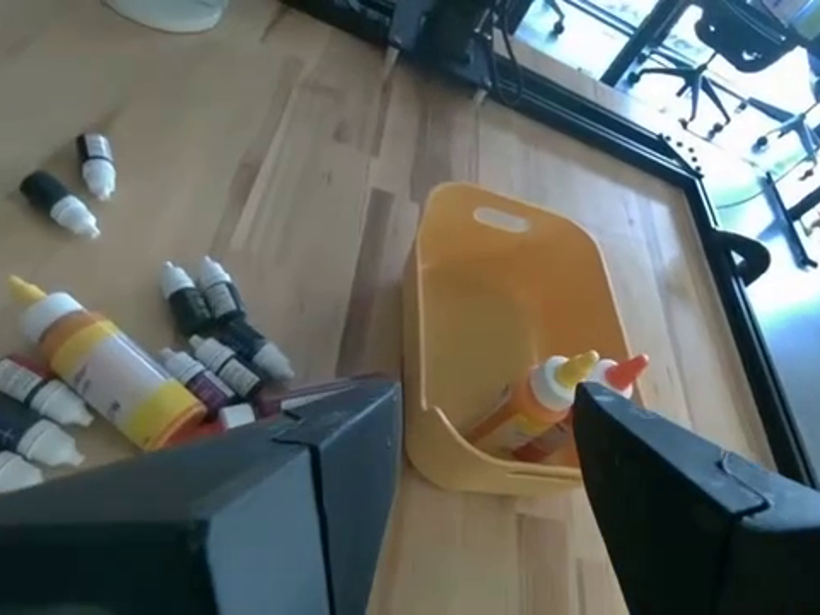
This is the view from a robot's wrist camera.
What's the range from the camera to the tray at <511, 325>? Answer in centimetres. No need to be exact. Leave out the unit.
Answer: 44
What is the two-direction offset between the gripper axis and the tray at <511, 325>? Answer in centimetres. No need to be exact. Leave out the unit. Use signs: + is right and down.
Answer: [4, 11]
